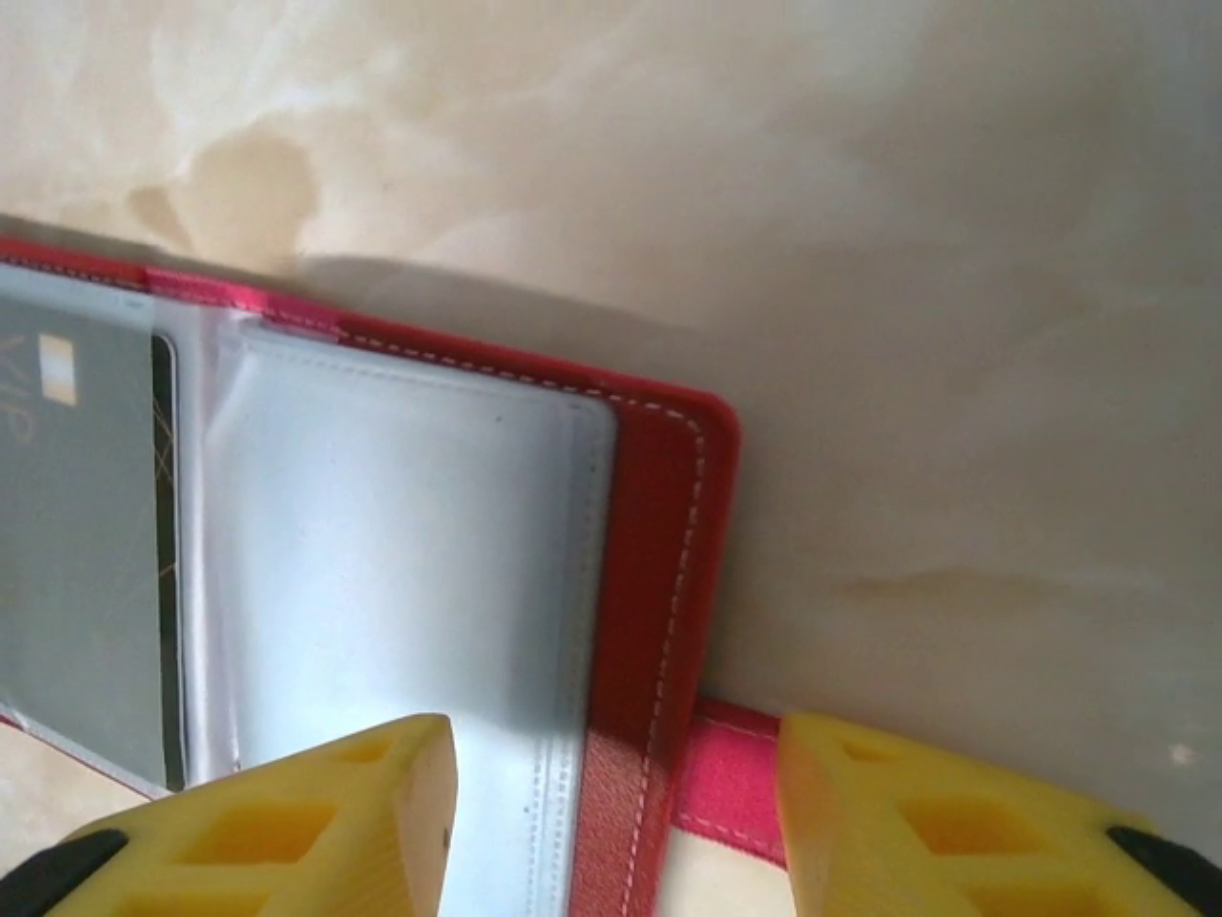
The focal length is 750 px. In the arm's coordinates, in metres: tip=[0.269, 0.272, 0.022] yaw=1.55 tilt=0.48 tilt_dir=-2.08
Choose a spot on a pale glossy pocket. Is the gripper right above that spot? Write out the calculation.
Pale glossy pocket: pixel (403, 575)
Spot straight below the gripper: (640, 719)
Gap right in the image ≈ -0.035 m
Gap up in the image ≈ 0.015 m
Image right, in the arm's axes = (cos(yaw), sin(yaw)) = (cos(1.55), sin(1.55)) = (0.021, 1.000)
Image up, in the arm's axes = (-sin(yaw), cos(yaw)) = (-1.000, 0.021)
Move = gap right * image right + gap up * image up = -0.035 * (0.021, 1.000) + 0.015 * (-1.000, 0.021) = (-0.016, -0.035) m
New position = tip + move = (0.269, 0.272) + (-0.016, -0.035) = (0.253, 0.237) m
Distance to move = sqrt((-0.016)^2 + (-0.035)^2) = 0.038 m
Lined up (within 0.02 m)? 0.038 >= 0.02, so no
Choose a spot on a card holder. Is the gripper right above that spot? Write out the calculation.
Card holder: pixel (659, 575)
Spot straight below the gripper: (640, 719)
Gap right in the image ≈ 0.003 m
Gap up in the image ≈ 0.021 m
Image right, in the arm's axes = (cos(yaw), sin(yaw)) = (cos(1.55), sin(1.55)) = (0.021, 1.000)
Image up, in the arm's axes = (-sin(yaw), cos(yaw)) = (-1.000, 0.021)
Move = gap right * image right + gap up * image up = 0.003 * (0.021, 1.000) + 0.021 * (-1.000, 0.021) = (-0.021, 0.003) m
New position = tip + move = (0.269, 0.272) + (-0.021, 0.003) = (0.248, 0.275) m
Distance to move = sqrt((-0.021)^2 + 0.003^2) = 0.021 m
Lined up (within 0.02 m)? 0.021 >= 0.02, so no
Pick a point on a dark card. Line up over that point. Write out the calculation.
Dark card: pixel (77, 554)
Spot straight below the gripper: (640, 719)
Gap right in the image ≈ -0.113 m
Gap up in the image ≈ 0.008 m
Image right, in the arm's axes = (cos(yaw), sin(yaw)) = (cos(1.55), sin(1.55)) = (0.021, 1.000)
Image up, in the arm's axes = (-sin(yaw), cos(yaw)) = (-1.000, 0.021)
Move = gap right * image right + gap up * image up = -0.113 * (0.021, 1.000) + 0.008 * (-1.000, 0.021) = (-0.010, -0.113) m
New position = tip + move = (0.269, 0.272) + (-0.010, -0.113) = (0.259, 0.159) m
Distance to move = sqrt((-0.010)^2 + (-0.113)^2) = 0.113 m
Lined up before moving (within 0.02 m)? 0.113 >= 0.02, so no
